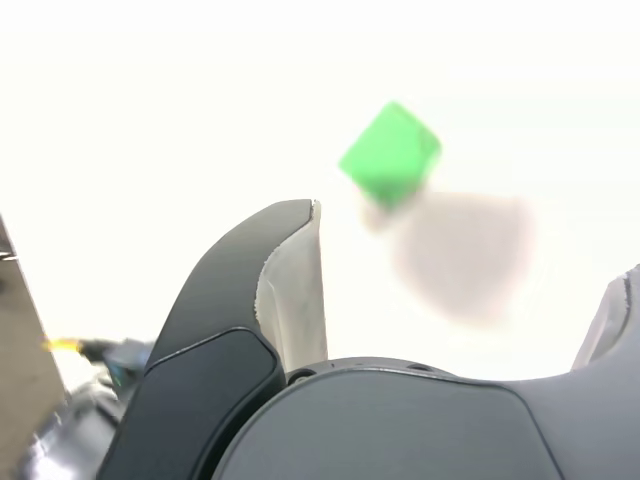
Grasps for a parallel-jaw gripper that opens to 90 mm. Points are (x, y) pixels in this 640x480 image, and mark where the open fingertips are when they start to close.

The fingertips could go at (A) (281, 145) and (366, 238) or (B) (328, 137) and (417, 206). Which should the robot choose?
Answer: B

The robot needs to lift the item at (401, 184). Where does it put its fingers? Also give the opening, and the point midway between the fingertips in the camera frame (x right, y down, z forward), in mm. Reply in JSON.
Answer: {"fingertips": [[328, 112], [439, 203]], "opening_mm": 86, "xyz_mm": [40, -49, 233]}

